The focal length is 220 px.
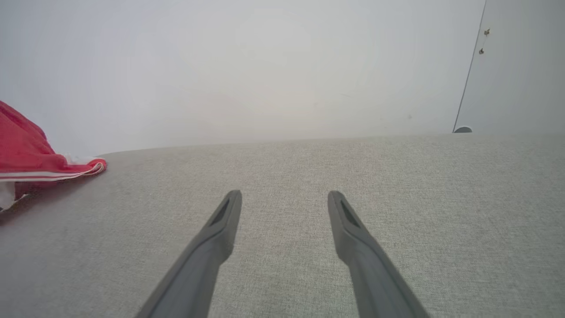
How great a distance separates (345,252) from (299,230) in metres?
0.14

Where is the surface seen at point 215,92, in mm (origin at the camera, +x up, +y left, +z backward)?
(174, 179, -579)

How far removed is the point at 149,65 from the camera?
1.852 feet

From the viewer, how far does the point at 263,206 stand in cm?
25.1

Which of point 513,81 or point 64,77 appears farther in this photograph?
point 64,77

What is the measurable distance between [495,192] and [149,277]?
35.4 centimetres

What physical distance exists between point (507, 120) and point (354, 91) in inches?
14.77

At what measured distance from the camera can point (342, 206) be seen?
0.308 ft

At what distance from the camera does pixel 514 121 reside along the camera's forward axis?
1.643ft

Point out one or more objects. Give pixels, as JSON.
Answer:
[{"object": "garment", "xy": [30, 164]}]

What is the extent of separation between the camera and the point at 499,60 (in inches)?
17.45

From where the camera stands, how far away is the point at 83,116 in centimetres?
70.5

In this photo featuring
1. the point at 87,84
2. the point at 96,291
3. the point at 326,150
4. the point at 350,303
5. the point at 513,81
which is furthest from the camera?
the point at 87,84

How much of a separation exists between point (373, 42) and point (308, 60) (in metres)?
0.14

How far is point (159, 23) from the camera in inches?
19.69

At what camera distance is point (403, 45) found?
17.73 inches

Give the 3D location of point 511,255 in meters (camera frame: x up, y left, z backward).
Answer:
(-0.076, -0.181, -0.164)

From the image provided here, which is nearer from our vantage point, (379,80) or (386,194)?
(386,194)
